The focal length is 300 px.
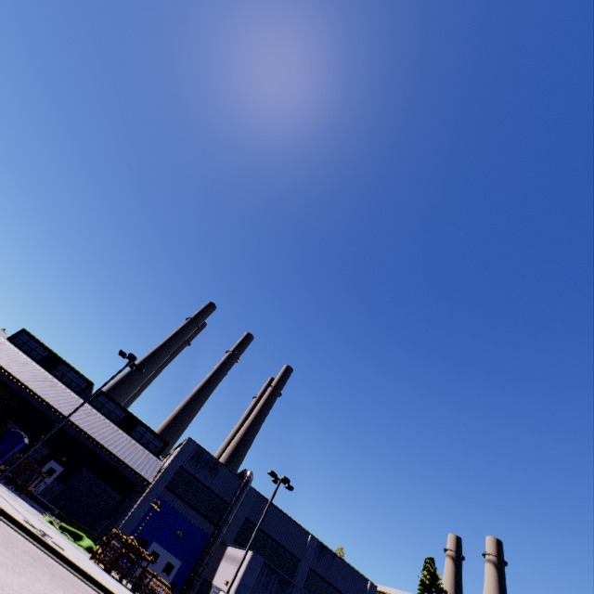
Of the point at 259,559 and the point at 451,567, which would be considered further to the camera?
the point at 451,567

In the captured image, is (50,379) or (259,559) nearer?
(259,559)

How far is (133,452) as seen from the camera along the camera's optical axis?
30.7m

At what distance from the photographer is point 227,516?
2698cm

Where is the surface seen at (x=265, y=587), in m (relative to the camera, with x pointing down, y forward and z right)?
(19.88, 20.30, -2.12)

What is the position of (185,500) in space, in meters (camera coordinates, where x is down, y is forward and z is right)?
(18.58, 27.09, -10.20)

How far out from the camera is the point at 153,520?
25.4m

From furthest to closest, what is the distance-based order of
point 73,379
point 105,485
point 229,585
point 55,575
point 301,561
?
1. point 73,379
2. point 105,485
3. point 301,561
4. point 229,585
5. point 55,575

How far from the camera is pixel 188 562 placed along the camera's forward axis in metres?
25.0

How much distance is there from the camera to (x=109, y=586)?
14.7 meters

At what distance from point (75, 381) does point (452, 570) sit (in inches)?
2623

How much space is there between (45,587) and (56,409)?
22253mm

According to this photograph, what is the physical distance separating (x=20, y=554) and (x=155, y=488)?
17.4 metres

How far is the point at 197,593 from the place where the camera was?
78.5ft

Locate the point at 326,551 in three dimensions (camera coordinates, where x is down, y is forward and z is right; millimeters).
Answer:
(26096, 30422, 2995)

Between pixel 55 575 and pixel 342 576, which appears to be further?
pixel 342 576

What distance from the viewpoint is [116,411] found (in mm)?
36812

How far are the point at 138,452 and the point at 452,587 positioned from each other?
55.8 m

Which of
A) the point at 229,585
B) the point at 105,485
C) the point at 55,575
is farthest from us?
the point at 105,485

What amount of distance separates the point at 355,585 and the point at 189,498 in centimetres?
1917

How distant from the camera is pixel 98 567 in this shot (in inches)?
680

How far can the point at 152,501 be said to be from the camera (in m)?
25.8

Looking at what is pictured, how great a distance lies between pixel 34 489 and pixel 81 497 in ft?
13.1
